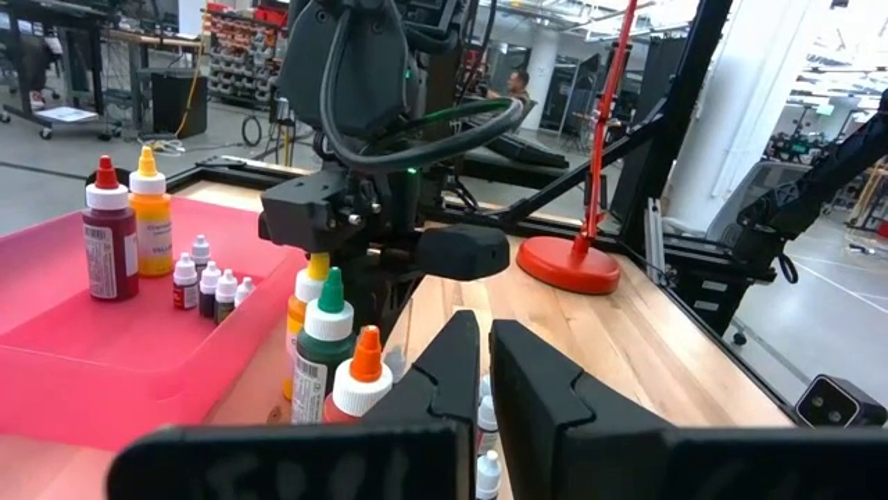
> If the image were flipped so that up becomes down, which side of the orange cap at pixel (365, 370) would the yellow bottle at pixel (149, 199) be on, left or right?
left
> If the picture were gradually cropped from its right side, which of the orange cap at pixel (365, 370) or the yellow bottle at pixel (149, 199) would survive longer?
the yellow bottle
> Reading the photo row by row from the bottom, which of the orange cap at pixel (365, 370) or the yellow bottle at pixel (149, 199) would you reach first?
the orange cap
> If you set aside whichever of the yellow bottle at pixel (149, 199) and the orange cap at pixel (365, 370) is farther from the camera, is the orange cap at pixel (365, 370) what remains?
yes
